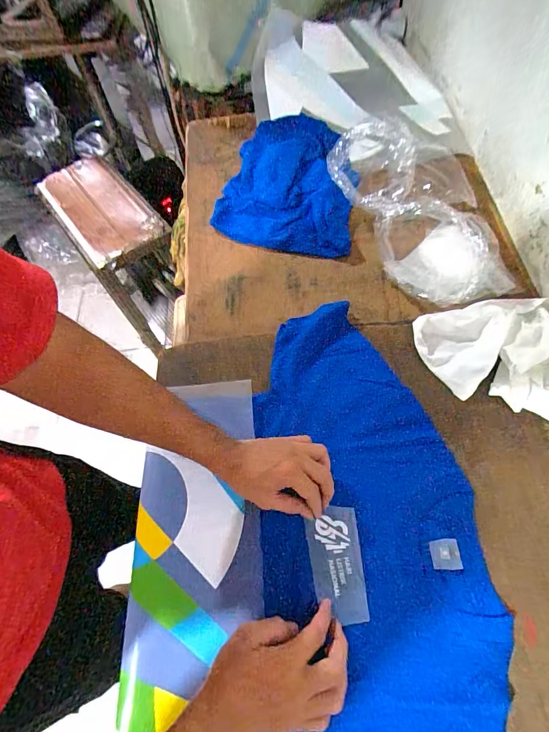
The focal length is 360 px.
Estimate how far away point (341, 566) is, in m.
0.435
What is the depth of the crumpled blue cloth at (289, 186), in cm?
69.7
